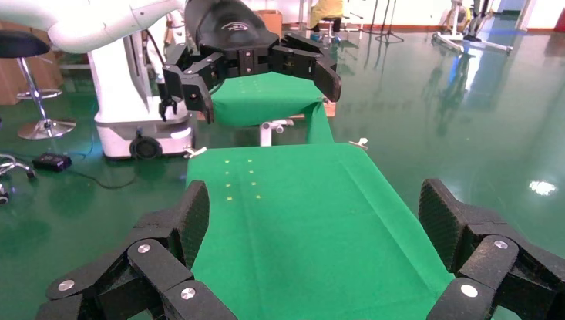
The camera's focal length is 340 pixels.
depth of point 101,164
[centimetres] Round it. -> 222 centimetres
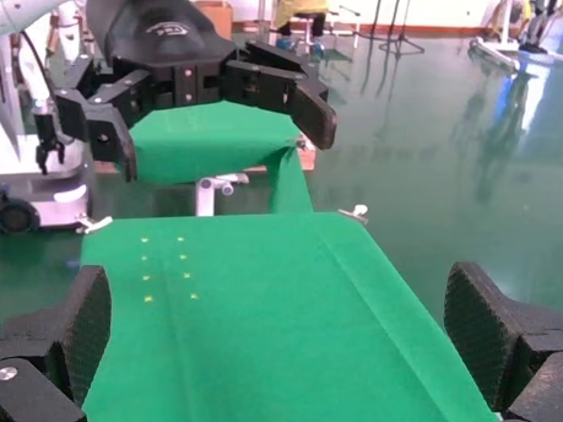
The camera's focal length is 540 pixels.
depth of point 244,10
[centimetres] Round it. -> 506 centimetres
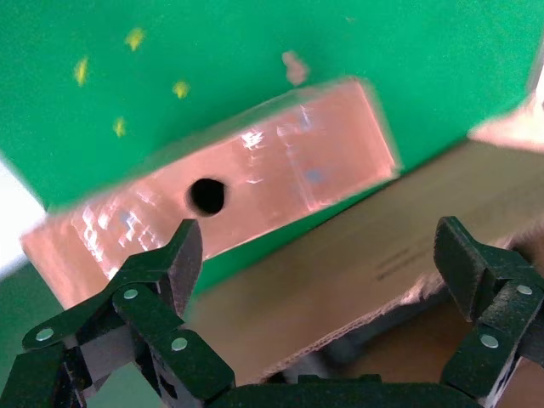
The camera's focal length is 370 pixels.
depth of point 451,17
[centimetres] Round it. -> 38 centimetres
